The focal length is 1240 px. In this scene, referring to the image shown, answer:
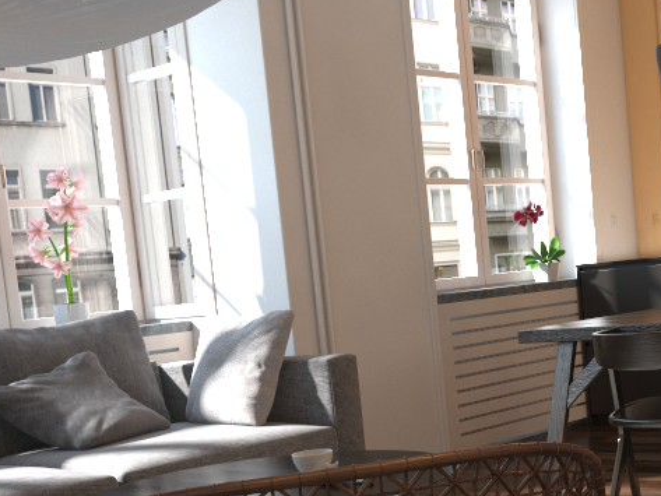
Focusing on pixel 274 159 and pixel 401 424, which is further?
pixel 401 424

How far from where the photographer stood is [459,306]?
5.89 m

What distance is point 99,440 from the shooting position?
4.16m

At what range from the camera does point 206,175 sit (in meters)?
5.41

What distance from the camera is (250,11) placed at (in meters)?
5.16

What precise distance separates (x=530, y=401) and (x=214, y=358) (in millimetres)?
2232

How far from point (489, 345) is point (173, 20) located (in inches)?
143

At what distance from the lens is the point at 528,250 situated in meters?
53.3

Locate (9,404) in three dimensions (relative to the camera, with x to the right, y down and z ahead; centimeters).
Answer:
(-110, 54, 427)

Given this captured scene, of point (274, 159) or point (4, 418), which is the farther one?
point (274, 159)

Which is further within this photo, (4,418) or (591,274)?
(591,274)

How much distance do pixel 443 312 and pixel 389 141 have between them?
830 millimetres

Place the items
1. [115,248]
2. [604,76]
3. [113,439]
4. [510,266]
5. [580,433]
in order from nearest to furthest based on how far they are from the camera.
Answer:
[113,439] → [580,433] → [604,76] → [115,248] → [510,266]

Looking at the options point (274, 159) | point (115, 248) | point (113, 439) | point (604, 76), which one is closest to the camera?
point (113, 439)

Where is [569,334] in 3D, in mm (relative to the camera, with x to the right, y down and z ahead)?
(832, 299, 4261)

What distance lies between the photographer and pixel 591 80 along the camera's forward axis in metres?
6.93

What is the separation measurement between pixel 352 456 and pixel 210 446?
42.5 inches

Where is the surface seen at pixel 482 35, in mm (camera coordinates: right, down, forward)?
(6489, -8899, 53631)

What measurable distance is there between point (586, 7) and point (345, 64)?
205cm

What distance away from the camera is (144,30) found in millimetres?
2686

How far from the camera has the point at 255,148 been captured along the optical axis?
204 inches

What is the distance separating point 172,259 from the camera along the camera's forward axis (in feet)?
172

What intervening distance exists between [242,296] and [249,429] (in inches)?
41.9
